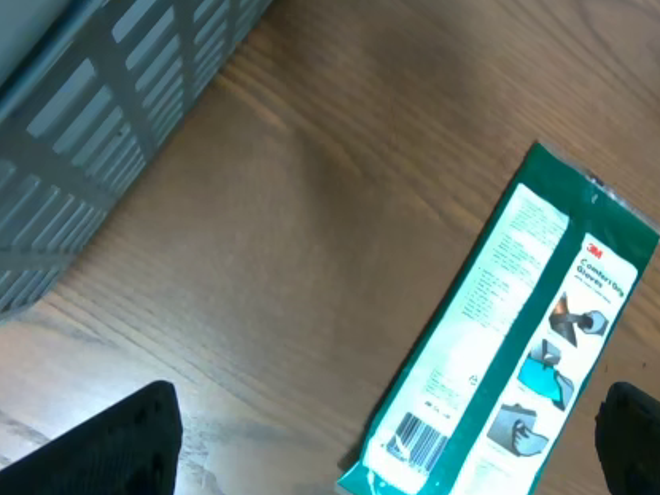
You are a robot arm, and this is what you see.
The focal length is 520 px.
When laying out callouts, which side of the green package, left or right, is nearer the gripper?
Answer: left
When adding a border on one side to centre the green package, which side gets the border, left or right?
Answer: right
